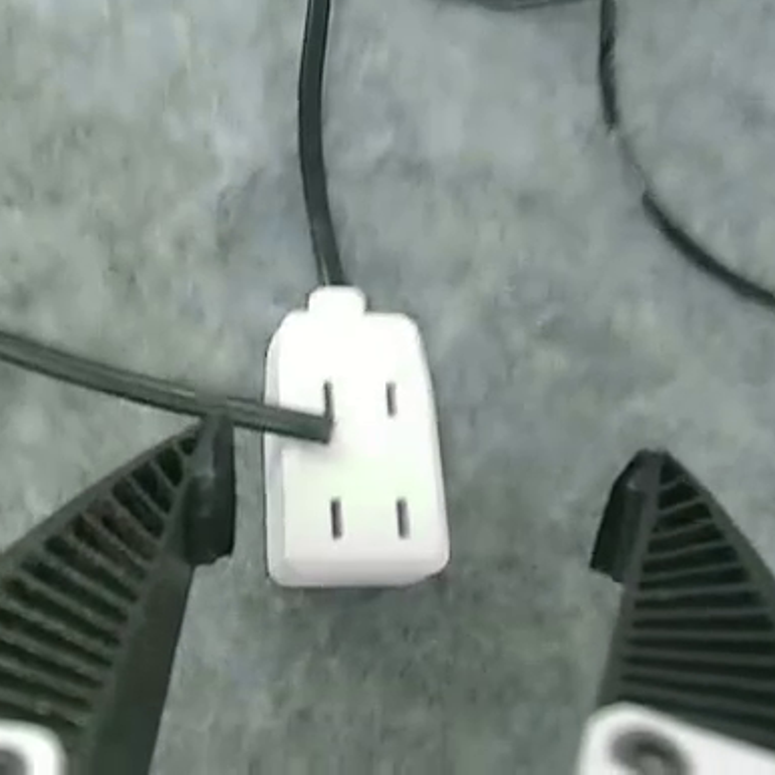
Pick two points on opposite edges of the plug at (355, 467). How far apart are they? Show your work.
True size ≈ 5.7 cm
Edges: (352, 289), (358, 584)
Size in the image = √((358 - 352)² + (584 - 289)²) = 295 px
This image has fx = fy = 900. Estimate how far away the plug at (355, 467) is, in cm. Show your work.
Depth = focal length · true size / size in the image = 900 · 5.7 / 295 = 17.4 cm
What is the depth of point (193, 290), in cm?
18.5
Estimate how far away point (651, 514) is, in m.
0.109
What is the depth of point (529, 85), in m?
0.220
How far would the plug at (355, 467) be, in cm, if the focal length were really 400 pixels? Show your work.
Depth = focal length · true size / size in the image = 400 · 5.7 / 295 = 7.7 cm
